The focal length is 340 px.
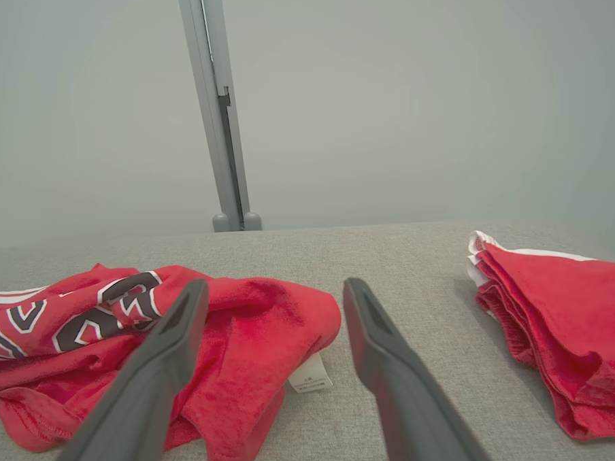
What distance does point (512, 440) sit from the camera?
8.01 inches

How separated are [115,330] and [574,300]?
32.6 cm

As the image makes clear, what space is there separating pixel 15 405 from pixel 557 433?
0.36m

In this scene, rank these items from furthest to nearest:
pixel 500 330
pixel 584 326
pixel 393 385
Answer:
pixel 500 330 > pixel 584 326 > pixel 393 385

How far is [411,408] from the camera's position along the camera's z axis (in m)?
0.07

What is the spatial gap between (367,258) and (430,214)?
469 millimetres

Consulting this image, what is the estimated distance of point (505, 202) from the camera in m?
0.79

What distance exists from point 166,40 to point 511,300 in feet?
2.17

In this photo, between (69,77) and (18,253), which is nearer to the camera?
(18,253)

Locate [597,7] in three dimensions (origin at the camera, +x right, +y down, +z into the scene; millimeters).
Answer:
(478, -368, 607)

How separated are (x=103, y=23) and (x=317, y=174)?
0.48 m

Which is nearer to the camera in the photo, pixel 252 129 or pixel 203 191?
pixel 252 129

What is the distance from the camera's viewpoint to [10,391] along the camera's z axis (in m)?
0.20

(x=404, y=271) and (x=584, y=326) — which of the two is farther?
(x=404, y=271)

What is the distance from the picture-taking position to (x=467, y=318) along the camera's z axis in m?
0.29

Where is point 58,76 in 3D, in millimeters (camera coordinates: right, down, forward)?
(-484, -303, 615)

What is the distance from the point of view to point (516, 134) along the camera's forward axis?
2.331ft

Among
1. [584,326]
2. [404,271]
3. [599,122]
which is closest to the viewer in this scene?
[584,326]

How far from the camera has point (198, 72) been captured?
0.63 metres

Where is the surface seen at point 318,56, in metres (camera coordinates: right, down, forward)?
(0.015, -0.311, 0.627)

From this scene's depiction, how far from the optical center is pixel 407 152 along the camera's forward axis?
72.2 centimetres

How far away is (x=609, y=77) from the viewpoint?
0.66 meters

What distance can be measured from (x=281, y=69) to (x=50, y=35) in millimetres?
430
